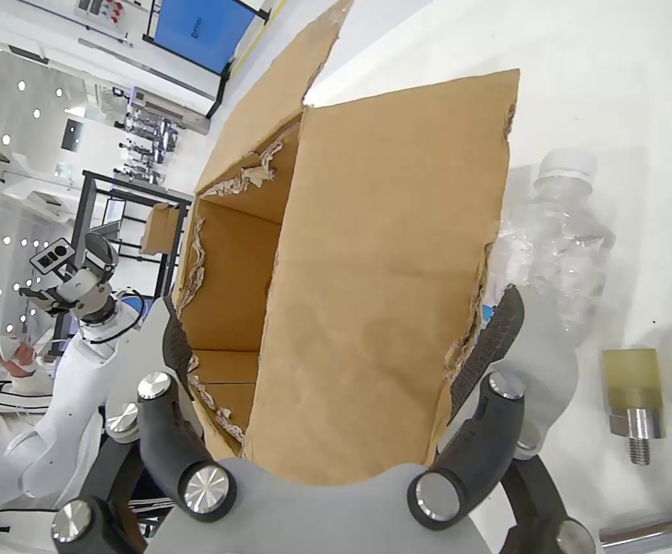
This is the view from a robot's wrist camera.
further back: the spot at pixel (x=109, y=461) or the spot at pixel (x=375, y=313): spot at pixel (x=375, y=313)
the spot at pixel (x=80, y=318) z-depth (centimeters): 49.0
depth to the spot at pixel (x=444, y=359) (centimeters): 13.1
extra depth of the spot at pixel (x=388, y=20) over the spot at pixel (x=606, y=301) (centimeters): 130.5
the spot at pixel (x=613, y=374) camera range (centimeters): 16.0
